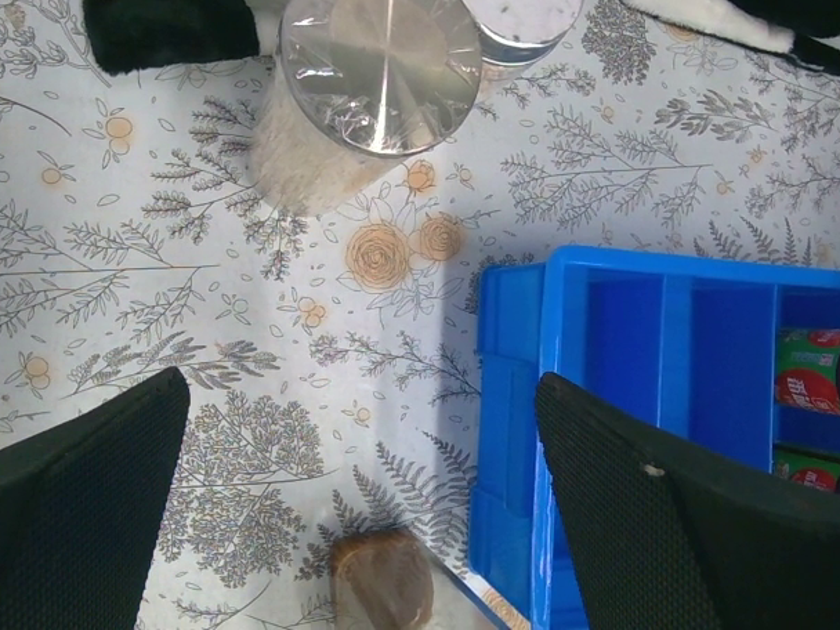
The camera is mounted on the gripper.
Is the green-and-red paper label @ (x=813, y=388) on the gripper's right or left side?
Right
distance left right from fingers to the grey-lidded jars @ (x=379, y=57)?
0.4 cm to the right
